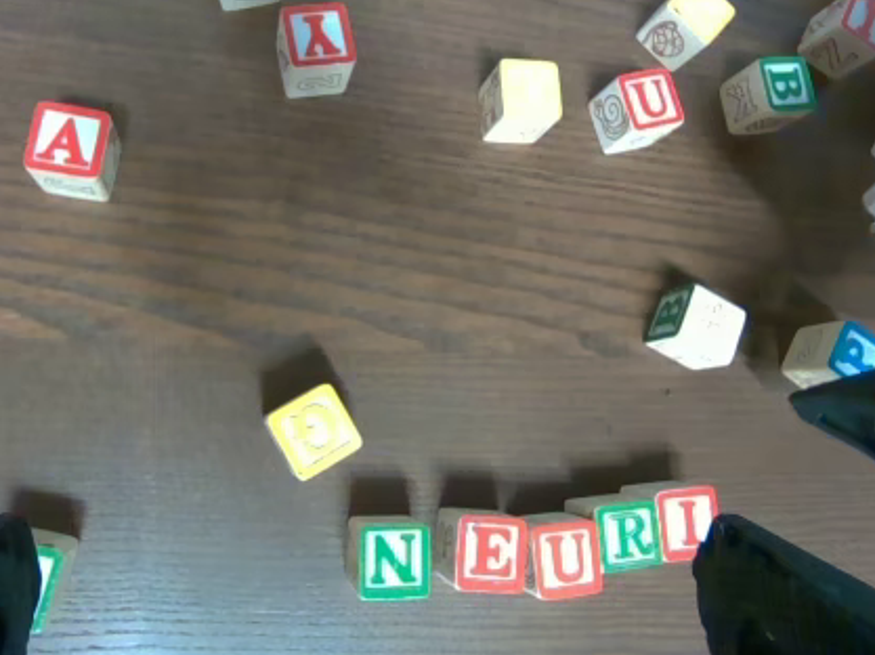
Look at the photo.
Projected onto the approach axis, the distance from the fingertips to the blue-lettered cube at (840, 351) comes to 219mm.
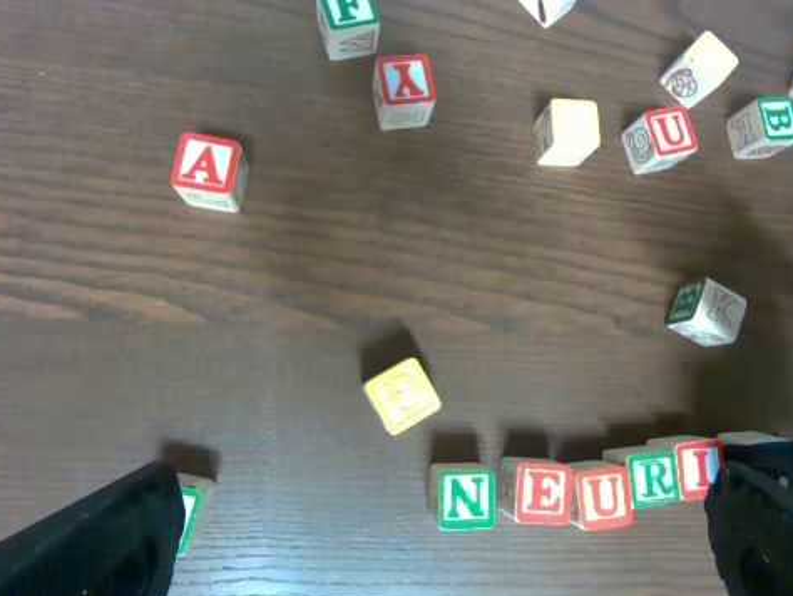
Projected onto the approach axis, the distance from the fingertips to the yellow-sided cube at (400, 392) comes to 158mm.
